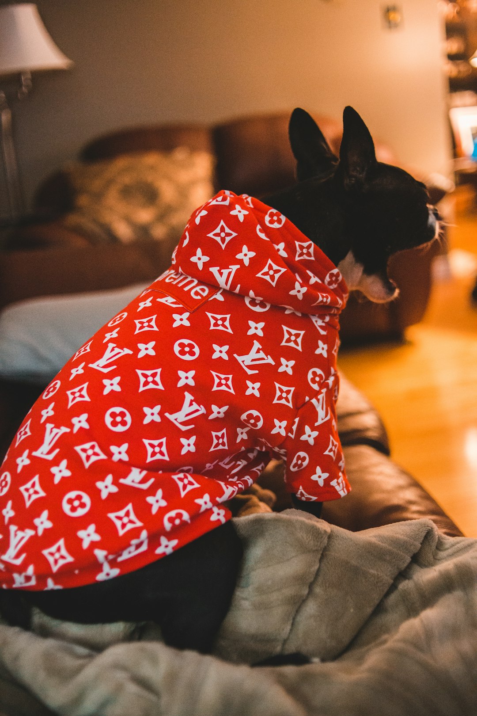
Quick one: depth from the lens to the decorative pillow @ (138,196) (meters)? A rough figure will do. 2.3 m
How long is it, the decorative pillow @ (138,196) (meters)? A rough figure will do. 0.4 m
